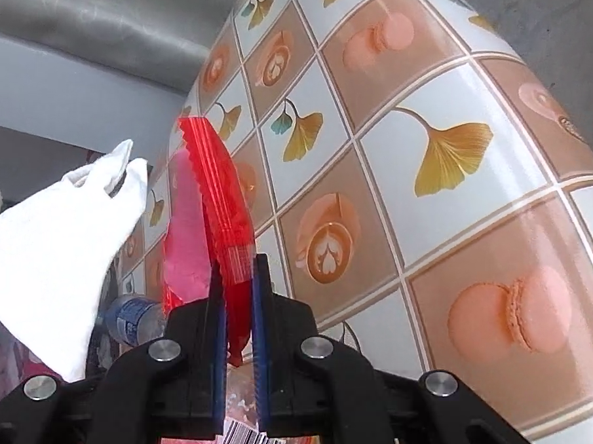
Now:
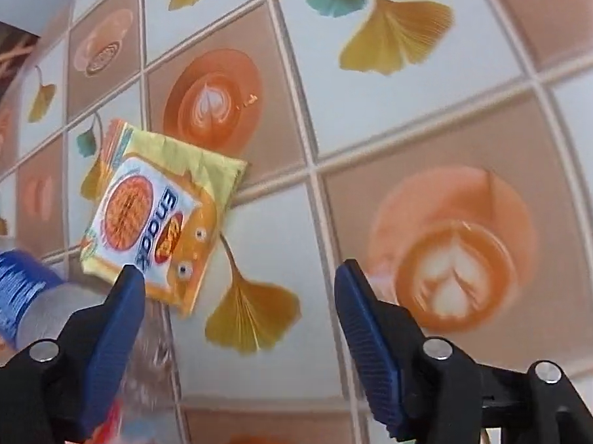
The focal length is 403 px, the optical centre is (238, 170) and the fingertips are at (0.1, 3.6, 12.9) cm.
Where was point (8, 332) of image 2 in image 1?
[129, 336]
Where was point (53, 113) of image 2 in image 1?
[164, 219]
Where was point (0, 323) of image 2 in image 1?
[125, 333]
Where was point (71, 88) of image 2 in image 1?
[172, 200]
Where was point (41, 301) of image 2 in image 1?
[148, 315]
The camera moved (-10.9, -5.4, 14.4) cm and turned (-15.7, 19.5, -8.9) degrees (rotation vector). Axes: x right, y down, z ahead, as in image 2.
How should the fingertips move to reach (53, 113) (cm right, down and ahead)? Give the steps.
Match in image 1: (164, 219)
Lens distortion: too large to triangulate
Depth by eye: about 31.7 cm
Right of the camera: about -15.8 cm
Down from the camera: about -4.8 cm
From the fingertips = (right, down, depth) - fingertips = (-15.8, -4.8, 31.7) - (0.1, 3.6, 12.9) = (-15.9, -8.4, 18.8) cm
Would closing now pinch that exact spot? no
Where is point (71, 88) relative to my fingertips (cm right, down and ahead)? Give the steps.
Match in image 1: (172, 200)
Lens distortion: too large to triangulate
Depth by eye: about 30.4 cm
Right of the camera: about -13.5 cm
Down from the camera: about -6.6 cm
From the fingertips = (right, down, depth) - fingertips = (-13.5, -6.6, 30.4) - (0.1, 3.6, 12.9) = (-13.6, -10.2, 17.5) cm
Would closing now pinch that exact spot? no
